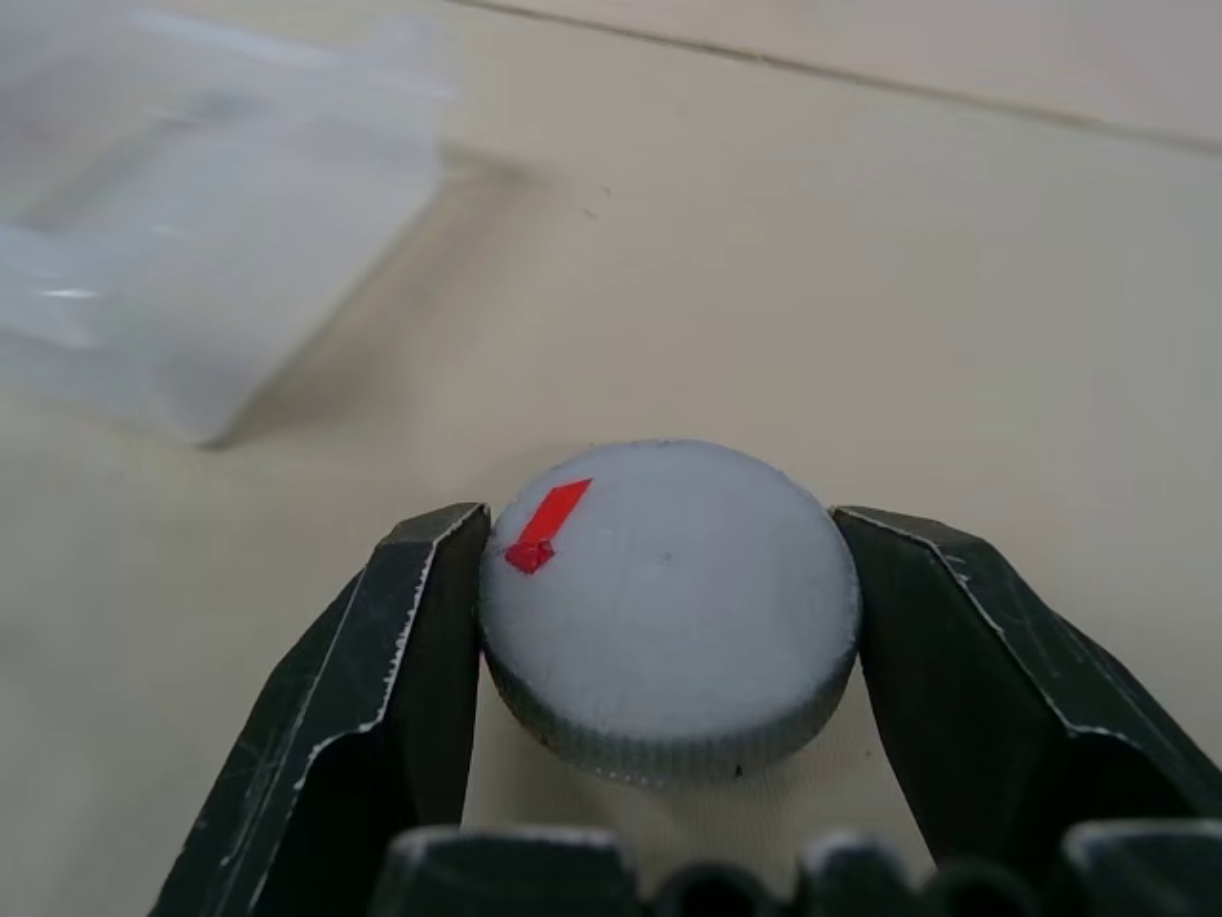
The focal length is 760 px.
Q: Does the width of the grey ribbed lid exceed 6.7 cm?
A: no
